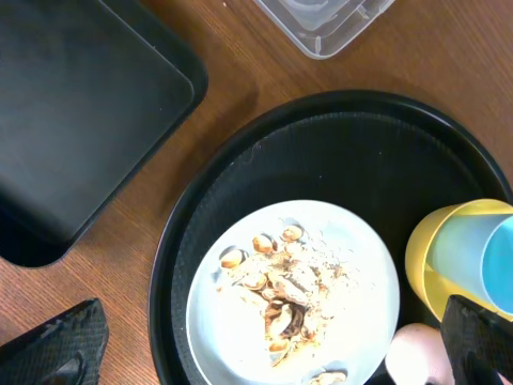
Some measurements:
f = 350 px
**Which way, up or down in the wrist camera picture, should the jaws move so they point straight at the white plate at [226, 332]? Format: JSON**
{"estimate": "down"}

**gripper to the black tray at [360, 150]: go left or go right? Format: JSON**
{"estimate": "right"}

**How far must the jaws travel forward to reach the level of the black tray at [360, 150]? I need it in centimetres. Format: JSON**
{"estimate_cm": 23.2}

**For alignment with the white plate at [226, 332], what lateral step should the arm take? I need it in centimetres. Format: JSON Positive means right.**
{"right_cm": -4.4}

